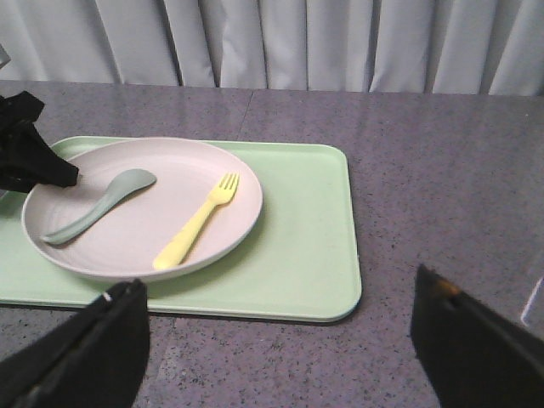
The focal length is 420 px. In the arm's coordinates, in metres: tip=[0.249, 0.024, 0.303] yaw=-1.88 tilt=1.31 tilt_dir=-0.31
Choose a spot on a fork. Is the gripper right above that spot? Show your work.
Fork: pixel (172, 254)
Where the gripper would land: below the image
Error right in the image ≈ -0.100 m
Error up in the image ≈ 0.205 m
Image right, in the arm's axes = (cos(yaw), sin(yaw)) = (cos(-1.88), sin(-1.88)) = (-0.304, -0.953)
Image up, in the arm's axes = (-sin(yaw), cos(yaw)) = (0.953, -0.304)
Move = error right * image right + error up * image up = -0.100 * (-0.304, -0.953) + 0.205 * (0.953, -0.304) = (0.226, 0.033) m
Target = tip + move = (0.249, 0.024) + (0.226, 0.033) = (0.475, 0.057) m
Distance to move = sqrt(0.226^2 + 0.033^2) = 0.228 m
Lined up (within 0.02 m)? 0.228 >= 0.02, so no
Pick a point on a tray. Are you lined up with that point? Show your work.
Tray: pixel (293, 269)
Where the gripper would land: below the image
Error right in the image ≈ 0.010 m
Error up in the image ≈ 0.192 m
Image right, in the arm's axes = (cos(yaw), sin(yaw)) = (cos(-1.88), sin(-1.88)) = (-0.304, -0.953)
Image up, in the arm's axes = (-sin(yaw), cos(yaw)) = (0.953, -0.304)
Move = error right * image right + error up * image up = 0.010 * (-0.304, -0.953) + 0.192 * (0.953, -0.304) = (0.180, -0.068) m
Target = tip + move = (0.249, 0.024) + (0.180, -0.068) = (0.429, -0.044) m
Distance to move = sqrt(0.180^2 + (-0.068)^2) = 0.192 m
Lined up (within 0.02 m)? 0.192 >= 0.02, so no
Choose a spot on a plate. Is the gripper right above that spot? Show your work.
Plate: pixel (117, 250)
Where the gripper would land: below the image
Error right in the image ≈ -0.157 m
Error up in the image ≈ 0.221 m
Image right, in the arm's axes = (cos(yaw), sin(yaw)) = (cos(-1.88), sin(-1.88)) = (-0.304, -0.953)
Image up, in the arm's axes = (-sin(yaw), cos(yaw)) = (0.953, -0.304)
Move = error right * image right + error up * image up = -0.157 * (-0.304, -0.953) + 0.221 * (0.953, -0.304) = (0.258, 0.082) m
Target = tip + move = (0.249, 0.024) + (0.258, 0.082) = (0.507, 0.106) m
Distance to move = sqrt(0.258^2 + 0.082^2) = 0.271 m
Lined up (within 0.02 m)? 0.271 >= 0.02, so no
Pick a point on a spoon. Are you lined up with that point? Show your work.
Spoon: pixel (131, 180)
Where the gripper would land: below the image
Error right in the image ≈ -0.167 m
Error up in the image ≈ 0.318 m
Image right, in the arm's axes = (cos(yaw), sin(yaw)) = (cos(-1.88), sin(-1.88)) = (-0.304, -0.953)
Image up, in the arm's axes = (-sin(yaw), cos(yaw)) = (0.953, -0.304)
Move = error right * image right + error up * image up = -0.167 * (-0.304, -0.953) + 0.318 * (0.953, -0.304) = (0.354, 0.062) m
Target = tip + move = (0.249, 0.024) + (0.354, 0.062) = (0.603, 0.086) m
Distance to move = sqrt(0.354^2 + 0.062^2) = 0.359 m
Lined up (within 0.02 m)? 0.359 >= 0.02, so no
